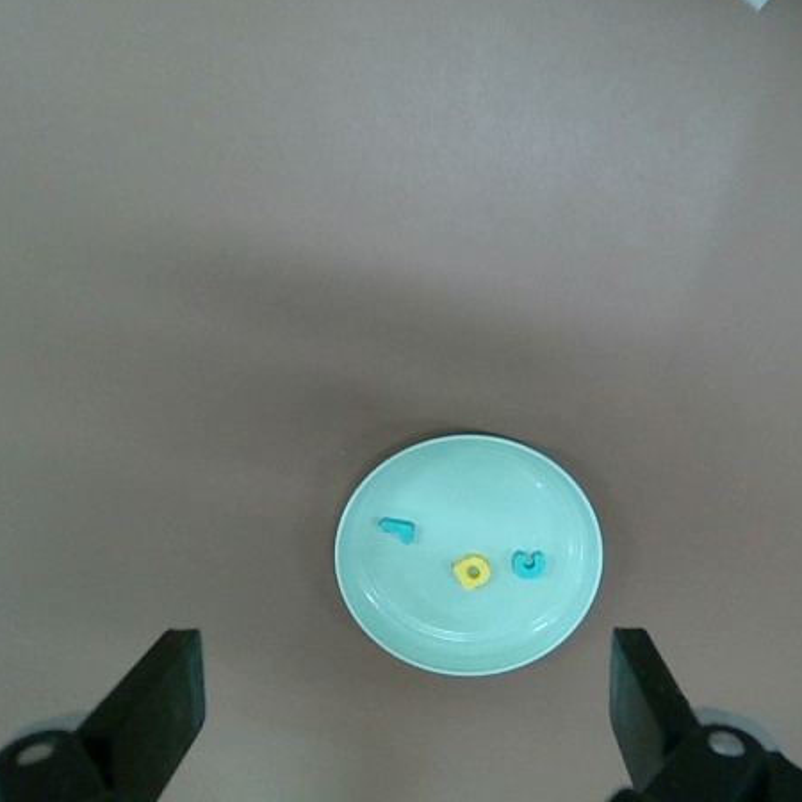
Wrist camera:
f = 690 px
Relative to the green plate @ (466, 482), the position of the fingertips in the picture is lower.
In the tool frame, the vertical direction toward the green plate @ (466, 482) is down.
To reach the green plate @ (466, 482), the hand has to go right.
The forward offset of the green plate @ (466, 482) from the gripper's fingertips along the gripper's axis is 35 cm.
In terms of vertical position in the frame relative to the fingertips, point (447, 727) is further down.
